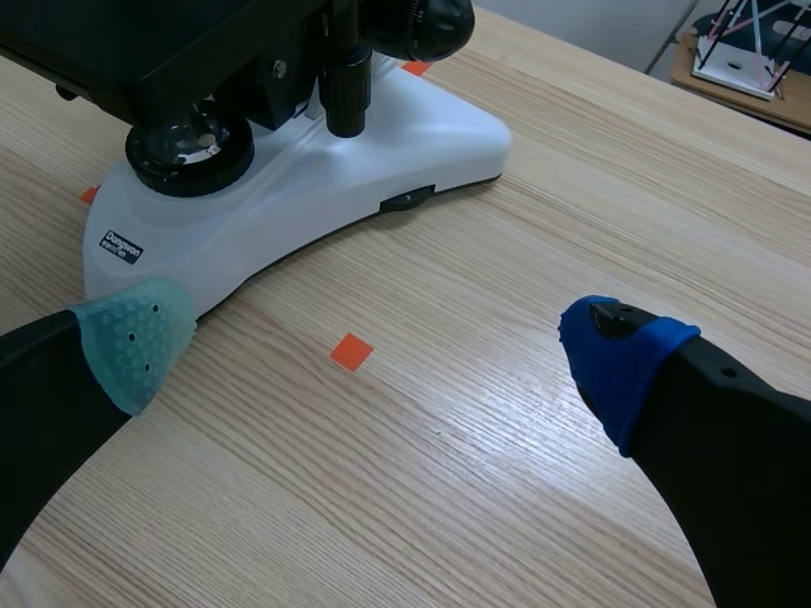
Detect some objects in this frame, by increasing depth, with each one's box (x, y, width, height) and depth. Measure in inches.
- orange square sticker: [331, 333, 43, 39]; 11.8 in
- orange square sticker: [402, 61, 30, 15]; 17.3 in

